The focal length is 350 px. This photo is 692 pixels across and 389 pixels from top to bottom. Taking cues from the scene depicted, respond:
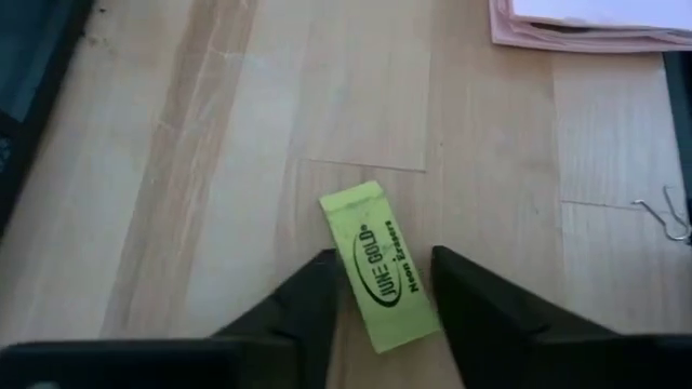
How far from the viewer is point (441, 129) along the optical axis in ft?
0.381

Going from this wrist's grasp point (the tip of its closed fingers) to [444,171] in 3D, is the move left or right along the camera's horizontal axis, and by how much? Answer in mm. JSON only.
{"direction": "right", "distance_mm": 21}

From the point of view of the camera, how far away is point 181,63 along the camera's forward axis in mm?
121

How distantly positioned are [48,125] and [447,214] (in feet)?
0.440

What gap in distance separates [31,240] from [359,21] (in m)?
0.129

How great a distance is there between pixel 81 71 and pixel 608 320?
0.187m

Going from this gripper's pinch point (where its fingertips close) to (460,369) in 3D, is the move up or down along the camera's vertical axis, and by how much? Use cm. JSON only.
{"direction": "down", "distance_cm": 2.3}

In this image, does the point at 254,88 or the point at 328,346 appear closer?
the point at 328,346

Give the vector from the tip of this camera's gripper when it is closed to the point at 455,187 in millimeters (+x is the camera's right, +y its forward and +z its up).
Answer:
(24, 2, 23)

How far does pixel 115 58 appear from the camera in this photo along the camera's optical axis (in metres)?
0.121

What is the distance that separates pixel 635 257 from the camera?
0.349 ft

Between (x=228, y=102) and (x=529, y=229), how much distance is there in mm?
106

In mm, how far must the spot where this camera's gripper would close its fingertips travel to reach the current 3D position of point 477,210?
34

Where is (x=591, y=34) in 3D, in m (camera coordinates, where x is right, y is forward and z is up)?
(0.081, 0.116, 0.055)

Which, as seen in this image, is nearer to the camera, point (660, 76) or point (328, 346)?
point (328, 346)

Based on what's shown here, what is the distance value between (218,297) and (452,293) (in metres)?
0.067

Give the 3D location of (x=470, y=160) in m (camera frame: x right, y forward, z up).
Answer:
(0.040, 0.114, 0.012)

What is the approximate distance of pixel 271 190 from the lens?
11.1 cm

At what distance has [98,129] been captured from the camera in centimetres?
11.5

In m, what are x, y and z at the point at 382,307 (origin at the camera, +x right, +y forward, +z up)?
(0.009, 0.096, -0.030)

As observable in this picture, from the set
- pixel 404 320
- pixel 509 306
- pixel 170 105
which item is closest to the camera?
pixel 509 306

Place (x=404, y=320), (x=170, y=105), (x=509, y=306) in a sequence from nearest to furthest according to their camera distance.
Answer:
1. (x=509, y=306)
2. (x=404, y=320)
3. (x=170, y=105)

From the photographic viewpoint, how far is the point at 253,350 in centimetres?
4.0

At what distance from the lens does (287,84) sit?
0.392 ft

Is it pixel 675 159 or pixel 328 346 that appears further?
pixel 675 159

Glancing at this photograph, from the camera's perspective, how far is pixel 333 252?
0.335 ft

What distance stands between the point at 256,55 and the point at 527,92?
0.309 ft
